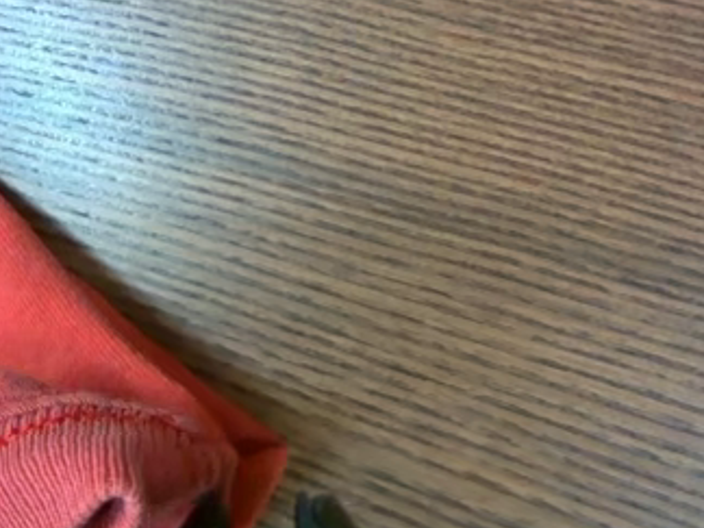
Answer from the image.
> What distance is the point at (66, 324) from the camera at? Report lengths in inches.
4.7 inches
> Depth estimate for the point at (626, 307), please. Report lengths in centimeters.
12.0 centimeters
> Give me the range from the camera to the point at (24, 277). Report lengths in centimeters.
12.3 centimeters
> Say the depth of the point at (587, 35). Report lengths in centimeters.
12.1 centimeters
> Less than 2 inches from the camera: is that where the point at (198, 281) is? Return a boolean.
false
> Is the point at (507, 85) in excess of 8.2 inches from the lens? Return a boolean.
false
